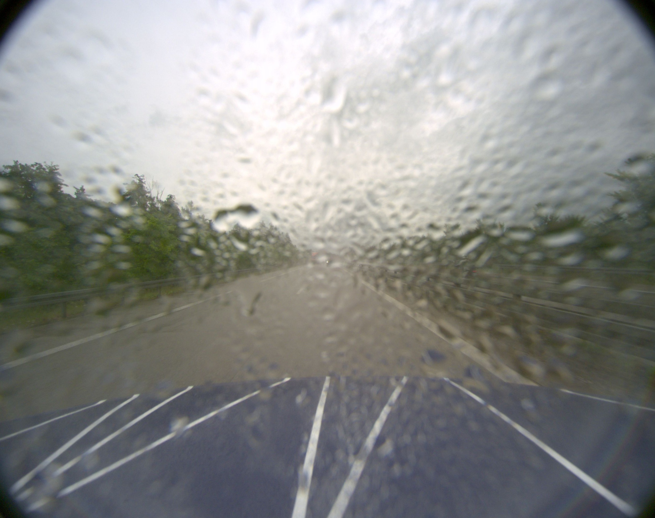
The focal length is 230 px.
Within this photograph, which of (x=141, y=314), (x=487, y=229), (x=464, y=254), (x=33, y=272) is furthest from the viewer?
(x=464, y=254)

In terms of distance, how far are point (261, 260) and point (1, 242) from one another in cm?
3104

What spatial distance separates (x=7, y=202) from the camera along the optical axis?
311 inches

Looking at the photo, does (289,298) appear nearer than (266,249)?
Yes

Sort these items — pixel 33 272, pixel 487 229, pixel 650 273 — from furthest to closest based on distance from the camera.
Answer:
pixel 487 229 > pixel 650 273 > pixel 33 272

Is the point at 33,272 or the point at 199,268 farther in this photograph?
the point at 199,268

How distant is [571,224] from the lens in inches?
720

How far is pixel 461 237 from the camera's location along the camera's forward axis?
36.0 metres

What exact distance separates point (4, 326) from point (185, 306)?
17.1 feet

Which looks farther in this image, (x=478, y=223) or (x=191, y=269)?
(x=478, y=223)

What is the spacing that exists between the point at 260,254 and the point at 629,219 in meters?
39.3

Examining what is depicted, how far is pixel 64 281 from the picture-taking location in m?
10.2

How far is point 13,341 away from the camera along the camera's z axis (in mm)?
5558

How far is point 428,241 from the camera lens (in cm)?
4302

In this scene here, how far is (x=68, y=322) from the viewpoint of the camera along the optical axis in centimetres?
701

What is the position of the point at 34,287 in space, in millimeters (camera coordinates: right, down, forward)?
(-10710, 951, 8369)

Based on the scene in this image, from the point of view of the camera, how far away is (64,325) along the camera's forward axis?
262 inches

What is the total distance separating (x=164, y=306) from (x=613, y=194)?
27073 mm

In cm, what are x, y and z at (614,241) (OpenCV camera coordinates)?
(1969, -140, 1587)

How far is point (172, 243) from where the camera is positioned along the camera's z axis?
592 inches

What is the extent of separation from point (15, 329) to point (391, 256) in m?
68.0

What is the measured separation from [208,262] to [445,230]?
33.2 metres

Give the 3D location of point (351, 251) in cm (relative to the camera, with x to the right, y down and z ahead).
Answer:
(39, -18, 390)
